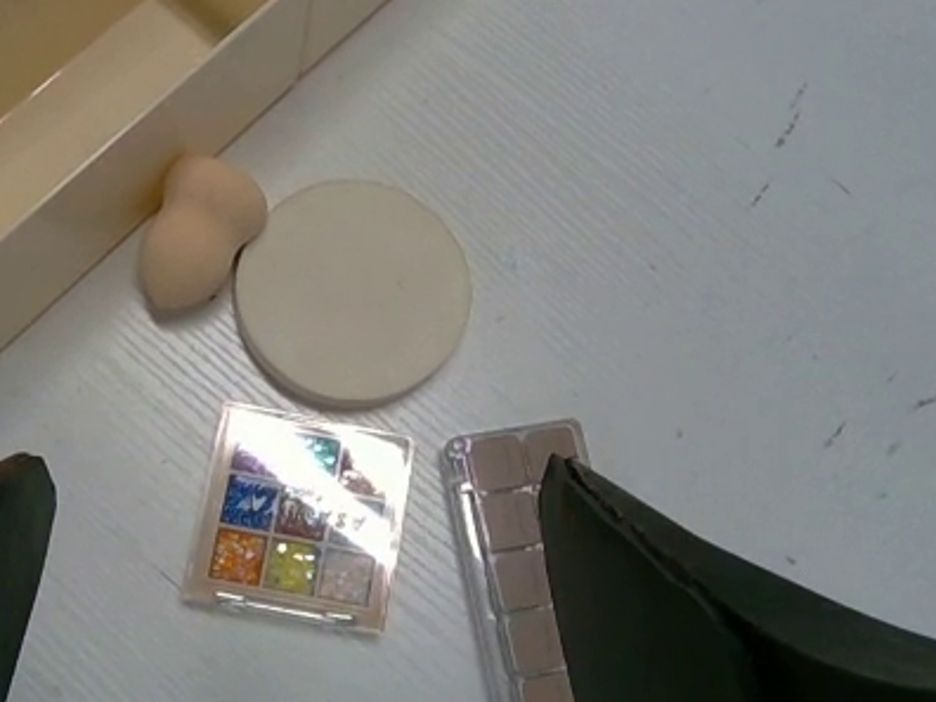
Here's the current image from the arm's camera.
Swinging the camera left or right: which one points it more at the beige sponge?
Left.
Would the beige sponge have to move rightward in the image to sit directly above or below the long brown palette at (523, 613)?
Yes.
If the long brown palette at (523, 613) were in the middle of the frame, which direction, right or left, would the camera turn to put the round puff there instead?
Left.
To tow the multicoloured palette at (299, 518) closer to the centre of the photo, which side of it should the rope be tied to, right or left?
Right.
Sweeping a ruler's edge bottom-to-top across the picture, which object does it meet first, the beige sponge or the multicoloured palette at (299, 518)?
The multicoloured palette.
